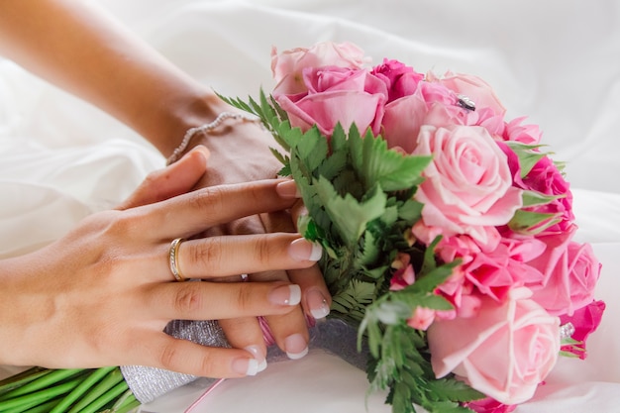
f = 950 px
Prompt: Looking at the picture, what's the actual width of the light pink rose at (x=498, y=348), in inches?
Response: 2.1 inches

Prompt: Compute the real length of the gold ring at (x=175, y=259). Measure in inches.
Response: 0.8 inches

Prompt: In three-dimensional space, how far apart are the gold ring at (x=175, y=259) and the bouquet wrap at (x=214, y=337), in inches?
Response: 2.0 inches

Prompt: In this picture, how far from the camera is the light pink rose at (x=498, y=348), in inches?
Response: 15.4 inches

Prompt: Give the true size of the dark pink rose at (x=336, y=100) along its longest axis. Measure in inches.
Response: 1.9 inches

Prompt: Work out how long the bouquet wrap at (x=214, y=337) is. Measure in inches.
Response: 4.9 inches

